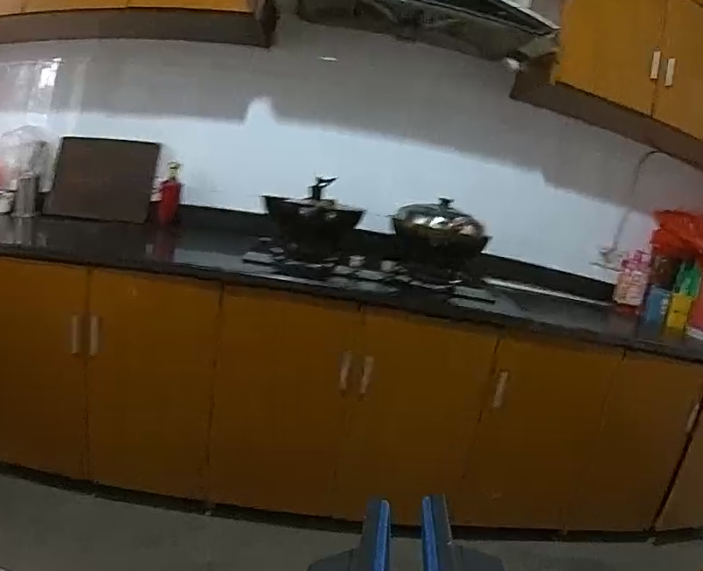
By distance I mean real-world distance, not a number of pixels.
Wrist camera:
Query: How far is pixel (551, 180) from pixel (287, 217)?
Result: Approx. 3.3 feet.
Query: Please report the distance between the lens and pixel (313, 481).
Result: Approx. 4.8 feet.
Query: For this image, determine the depth of pixel (551, 180).
Result: Approx. 6.2 feet.
Query: Give me the range from the camera to pixel (460, 482).
Result: Approx. 4.9 feet.
Query: What is the depth value of pixel (287, 217)?
Result: Approx. 5.0 feet.
Query: How far apart, point to point, are pixel (572, 89) and pixel (601, 337)?
Result: Approx. 2.6 feet.
Query: From this vantage point, how far off is pixel (533, 257)?
Result: Approx. 6.4 feet.
